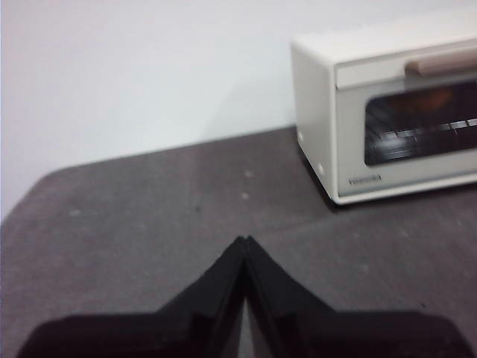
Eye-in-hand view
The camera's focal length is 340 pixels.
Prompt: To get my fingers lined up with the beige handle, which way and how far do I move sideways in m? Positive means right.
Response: 0.217

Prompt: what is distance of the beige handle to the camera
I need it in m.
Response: 0.342

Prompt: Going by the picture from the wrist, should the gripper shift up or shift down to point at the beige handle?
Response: up

